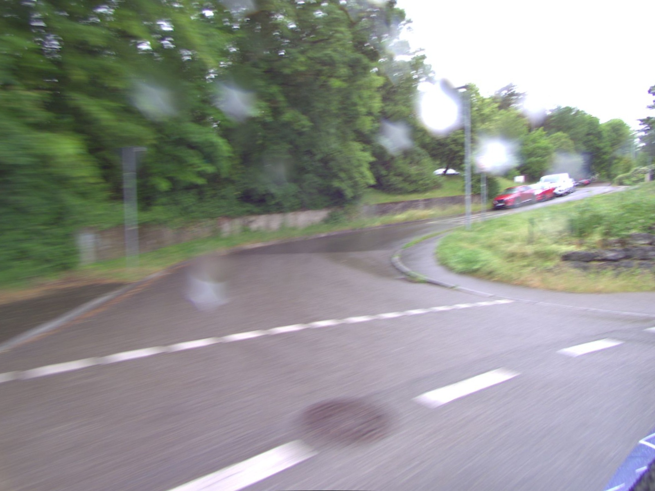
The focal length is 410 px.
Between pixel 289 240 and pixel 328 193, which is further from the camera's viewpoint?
pixel 328 193

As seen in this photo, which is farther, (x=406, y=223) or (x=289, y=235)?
(x=406, y=223)

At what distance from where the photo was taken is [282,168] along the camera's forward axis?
23.6 metres

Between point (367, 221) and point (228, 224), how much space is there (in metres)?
9.66

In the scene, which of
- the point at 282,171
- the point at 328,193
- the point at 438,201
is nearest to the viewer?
the point at 282,171

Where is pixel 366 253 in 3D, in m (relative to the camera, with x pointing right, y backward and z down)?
(1.51, -15.78, 0.31)

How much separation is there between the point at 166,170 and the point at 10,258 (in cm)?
698

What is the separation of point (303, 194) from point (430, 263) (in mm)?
12211

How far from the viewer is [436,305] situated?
26.2ft

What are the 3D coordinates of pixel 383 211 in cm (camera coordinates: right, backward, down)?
(387, -2779, -222)

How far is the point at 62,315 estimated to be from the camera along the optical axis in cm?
583

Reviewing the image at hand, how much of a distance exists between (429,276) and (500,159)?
80.7 ft

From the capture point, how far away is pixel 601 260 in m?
11.8

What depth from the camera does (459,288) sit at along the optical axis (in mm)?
10405

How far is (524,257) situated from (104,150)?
1199 cm

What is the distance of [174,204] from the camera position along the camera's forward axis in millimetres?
15398

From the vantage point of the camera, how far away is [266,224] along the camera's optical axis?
69.1ft

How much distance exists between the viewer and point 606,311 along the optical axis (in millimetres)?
8466

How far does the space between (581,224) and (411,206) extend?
15396 millimetres

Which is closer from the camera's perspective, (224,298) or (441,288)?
(224,298)

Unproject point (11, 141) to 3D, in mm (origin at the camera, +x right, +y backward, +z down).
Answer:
(-5198, -6662, -1652)

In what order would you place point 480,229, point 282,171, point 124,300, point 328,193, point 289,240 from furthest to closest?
point 328,193
point 282,171
point 289,240
point 480,229
point 124,300

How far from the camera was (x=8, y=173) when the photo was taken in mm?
7521
